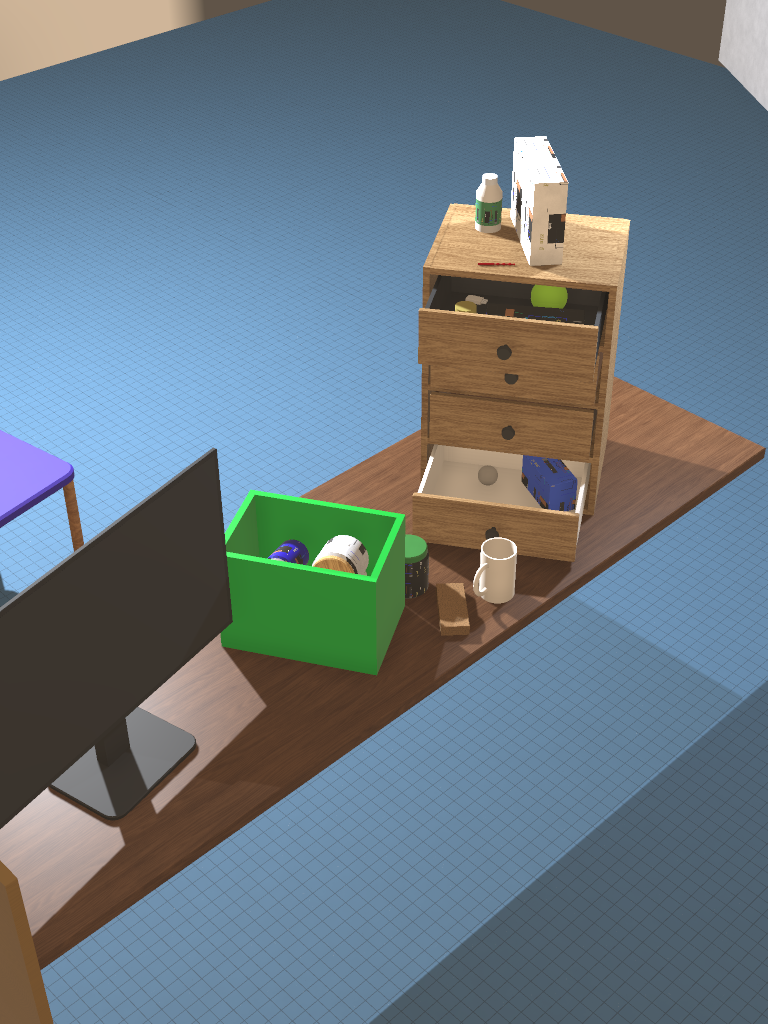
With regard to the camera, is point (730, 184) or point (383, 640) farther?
point (730, 184)

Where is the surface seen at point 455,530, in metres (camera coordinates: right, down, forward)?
(0.142, 0.037, 2.852)

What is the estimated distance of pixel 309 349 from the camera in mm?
4788

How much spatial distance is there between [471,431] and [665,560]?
46.36 inches

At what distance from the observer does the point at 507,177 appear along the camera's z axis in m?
5.877

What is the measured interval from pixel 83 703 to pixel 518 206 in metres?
1.278

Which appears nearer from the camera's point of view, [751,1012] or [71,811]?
[71,811]

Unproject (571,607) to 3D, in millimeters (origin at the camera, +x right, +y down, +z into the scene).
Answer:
(488, 249, 3734)

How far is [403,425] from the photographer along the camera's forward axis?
442.0cm

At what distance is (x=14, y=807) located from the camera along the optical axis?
7.253 feet

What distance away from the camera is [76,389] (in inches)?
180.99

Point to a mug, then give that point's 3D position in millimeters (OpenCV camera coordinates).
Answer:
[496,571], at (213, 113, 2711)

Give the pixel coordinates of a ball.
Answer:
(487,475)

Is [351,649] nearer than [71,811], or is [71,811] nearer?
[71,811]

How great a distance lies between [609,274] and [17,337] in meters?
2.739

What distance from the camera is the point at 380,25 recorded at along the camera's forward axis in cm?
738.4

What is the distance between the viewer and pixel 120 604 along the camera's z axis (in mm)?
2268

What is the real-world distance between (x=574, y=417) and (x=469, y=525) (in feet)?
0.977

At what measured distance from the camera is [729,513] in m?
4.052
